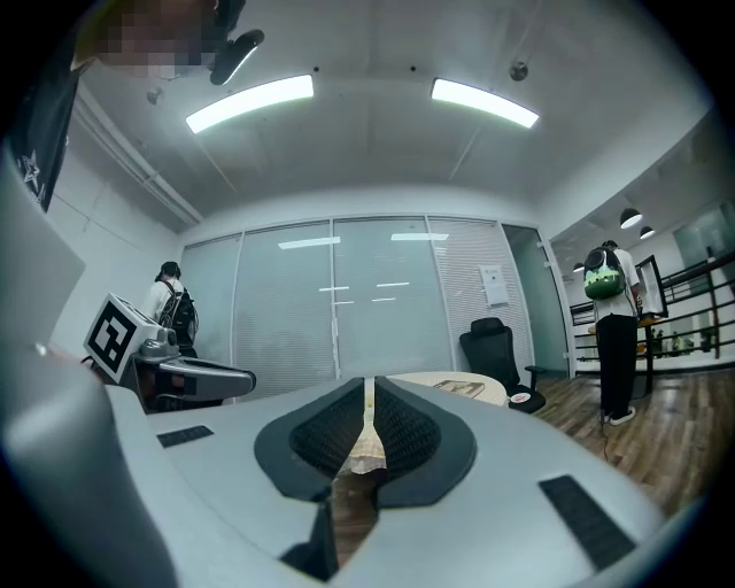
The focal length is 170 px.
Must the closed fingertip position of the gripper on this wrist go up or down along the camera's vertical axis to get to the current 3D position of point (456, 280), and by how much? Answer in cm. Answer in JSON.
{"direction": "up", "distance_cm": 18.2}

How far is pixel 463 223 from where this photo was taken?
192.6 cm

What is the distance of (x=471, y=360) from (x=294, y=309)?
5.643ft

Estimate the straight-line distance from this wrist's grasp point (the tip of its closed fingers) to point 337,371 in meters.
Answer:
1.516

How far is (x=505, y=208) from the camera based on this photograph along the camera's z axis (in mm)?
2031

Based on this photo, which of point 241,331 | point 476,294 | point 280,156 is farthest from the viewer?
point 280,156

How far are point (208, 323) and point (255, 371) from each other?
80.3 cm

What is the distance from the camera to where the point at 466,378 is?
0.956 metres

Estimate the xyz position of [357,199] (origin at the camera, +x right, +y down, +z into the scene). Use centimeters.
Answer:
(-13.1, -113.0, 193.8)

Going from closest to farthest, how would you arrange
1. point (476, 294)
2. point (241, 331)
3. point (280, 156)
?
point (241, 331), point (476, 294), point (280, 156)

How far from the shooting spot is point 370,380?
125.7cm

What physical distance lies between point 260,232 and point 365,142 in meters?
1.809

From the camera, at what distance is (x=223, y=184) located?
1.970 meters

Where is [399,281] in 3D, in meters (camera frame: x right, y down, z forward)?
(0.301, -0.110, 1.692)

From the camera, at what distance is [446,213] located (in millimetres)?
1927

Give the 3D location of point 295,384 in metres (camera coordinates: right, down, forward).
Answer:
(-0.663, 0.830, 1.407)

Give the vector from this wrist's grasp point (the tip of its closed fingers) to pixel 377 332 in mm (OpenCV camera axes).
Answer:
(86, 308, 1453)

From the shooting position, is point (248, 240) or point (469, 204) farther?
point (469, 204)

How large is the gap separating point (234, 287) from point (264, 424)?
2099 mm

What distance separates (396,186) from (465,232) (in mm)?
1041

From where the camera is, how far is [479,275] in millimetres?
1745

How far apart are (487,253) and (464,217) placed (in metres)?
0.528

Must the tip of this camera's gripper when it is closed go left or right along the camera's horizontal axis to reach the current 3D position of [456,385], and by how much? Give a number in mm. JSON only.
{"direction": "right", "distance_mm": 471}

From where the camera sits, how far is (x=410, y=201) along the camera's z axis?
1.962 m

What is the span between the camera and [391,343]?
60.51 inches

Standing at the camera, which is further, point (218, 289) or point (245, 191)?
point (245, 191)

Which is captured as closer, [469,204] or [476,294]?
[476,294]
